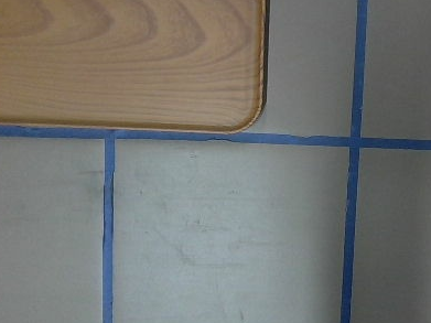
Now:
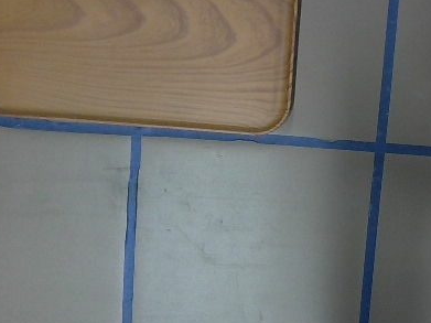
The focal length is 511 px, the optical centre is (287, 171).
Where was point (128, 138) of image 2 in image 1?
[101, 141]
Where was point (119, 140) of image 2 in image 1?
[93, 144]
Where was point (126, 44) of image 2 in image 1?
[95, 47]
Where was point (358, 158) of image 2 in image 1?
[333, 153]
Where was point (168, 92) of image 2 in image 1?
[139, 93]
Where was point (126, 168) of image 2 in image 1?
[100, 171]
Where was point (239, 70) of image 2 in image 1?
[210, 69]
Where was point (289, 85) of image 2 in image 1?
[260, 82]
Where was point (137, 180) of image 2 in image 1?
[112, 183]
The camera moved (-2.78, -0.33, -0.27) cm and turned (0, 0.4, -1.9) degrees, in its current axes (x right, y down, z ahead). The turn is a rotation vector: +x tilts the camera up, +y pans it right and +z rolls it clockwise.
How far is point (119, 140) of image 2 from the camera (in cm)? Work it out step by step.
Match in image 1: (93, 144)
Lens distortion: small
Without the rotation = (93, 144) rotated by (0, -0.4, 1.9) degrees = (90, 137)
Shift in x = 90 - 119 = -29 px
Pixels from centre = 90 - 287 = -197 px
Depth = (focal length · move right - pixels from centre · move ahead) / shift = (511 · (-2.78) - (-197) · (-0.27)) / (-29) = (-1420.58 - 53.19) / (-29) = -1473.77 / (-29) = 50.8 cm
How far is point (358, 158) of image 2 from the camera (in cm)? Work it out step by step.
Match in image 1: (333, 153)
Lens distortion: small
Without the rotation = (333, 153) rotated by (0, -0.4, 1.9) degrees = (330, 154)
Shift in x = 330 - 358 = -28 px
Pixels from centre = 330 - 287 = 43 px
Depth = (focal length · move right - pixels from centre · move ahead) / shift = (511 · (-2.78) - 43 · (-0.27)) / (-28) = (-1420.58 - (-11.61)) / (-28) = -1408.97 / (-28) = 50.3 cm
